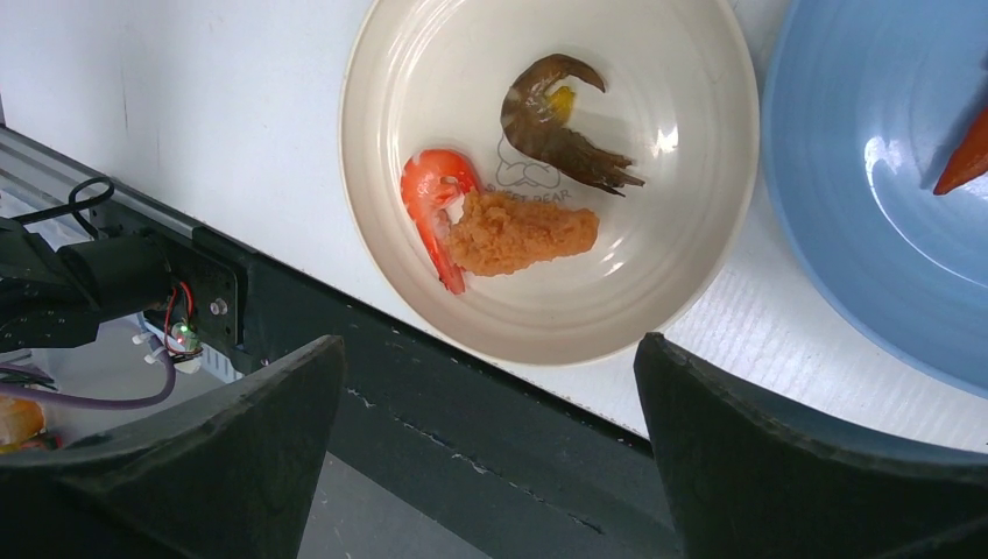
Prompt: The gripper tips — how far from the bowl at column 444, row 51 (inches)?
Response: 6.5

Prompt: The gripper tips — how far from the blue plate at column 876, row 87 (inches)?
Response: 6.4

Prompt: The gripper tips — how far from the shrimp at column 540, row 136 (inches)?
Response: 4.7

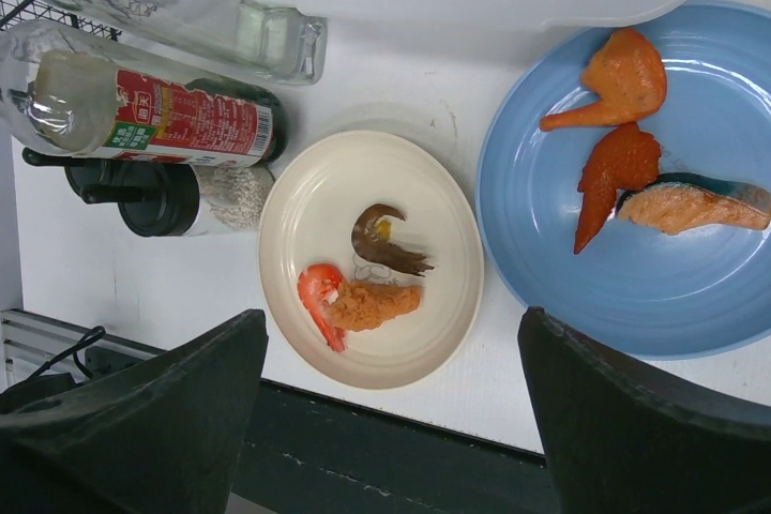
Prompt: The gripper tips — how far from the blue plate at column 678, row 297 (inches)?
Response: 8.4

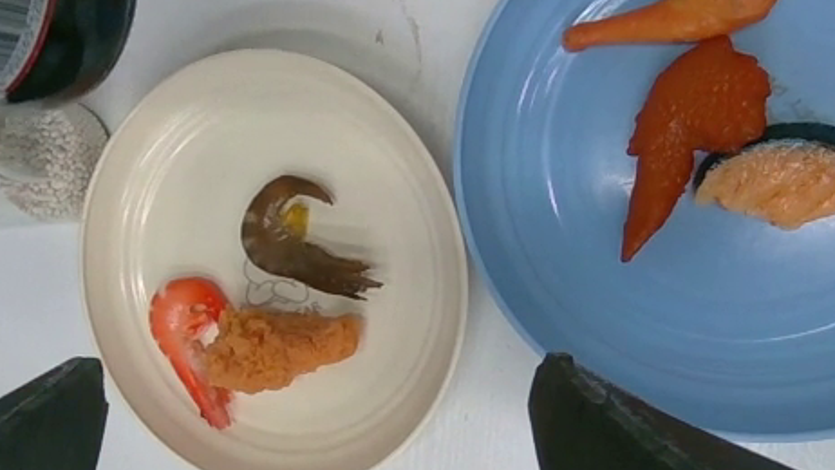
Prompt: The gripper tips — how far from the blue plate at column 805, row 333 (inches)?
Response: 8.4

